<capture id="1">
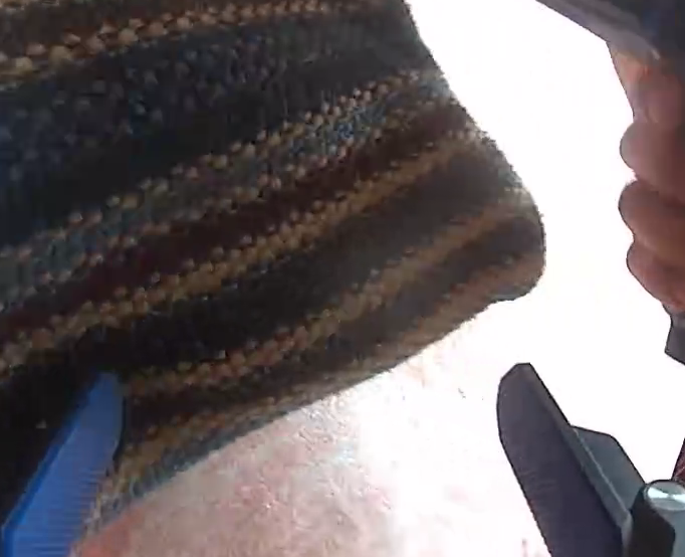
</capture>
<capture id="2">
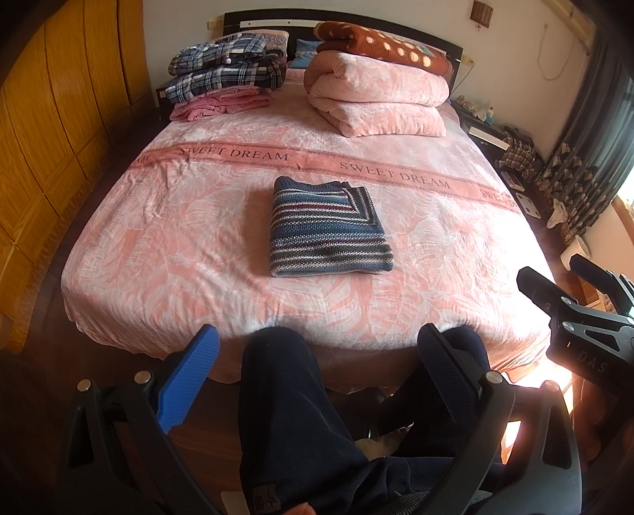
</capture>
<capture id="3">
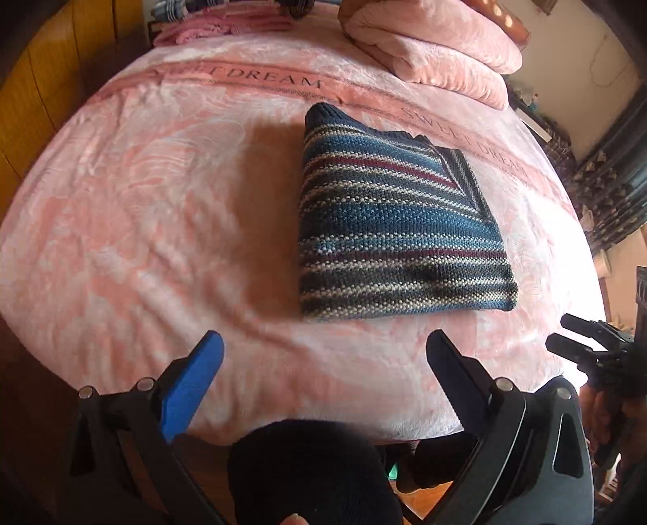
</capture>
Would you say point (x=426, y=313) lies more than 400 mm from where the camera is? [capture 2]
Yes.

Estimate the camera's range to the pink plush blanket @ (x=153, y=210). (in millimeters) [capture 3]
About 221 mm.

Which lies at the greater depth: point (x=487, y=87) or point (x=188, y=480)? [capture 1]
Point (x=487, y=87).

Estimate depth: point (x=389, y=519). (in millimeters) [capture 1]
About 244 mm.

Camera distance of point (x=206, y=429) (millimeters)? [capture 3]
About 153 mm.

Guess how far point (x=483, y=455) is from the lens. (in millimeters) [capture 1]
About 297 mm.

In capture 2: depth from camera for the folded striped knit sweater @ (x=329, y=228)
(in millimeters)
About 513 mm.

